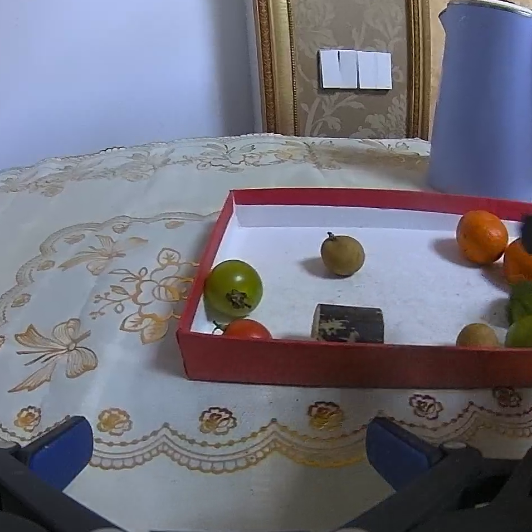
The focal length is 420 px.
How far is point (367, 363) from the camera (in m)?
0.190
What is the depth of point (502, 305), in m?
0.244
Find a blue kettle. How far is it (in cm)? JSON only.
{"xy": [493, 138], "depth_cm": 32.5}
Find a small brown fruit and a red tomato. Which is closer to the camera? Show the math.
Small brown fruit: pixel (342, 254), depth ≈ 26.7 cm
Red tomato: pixel (243, 327), depth ≈ 21.1 cm
Compare the depths: 21.1 < 26.7
Closer to the camera: red tomato
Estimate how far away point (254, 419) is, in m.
0.196
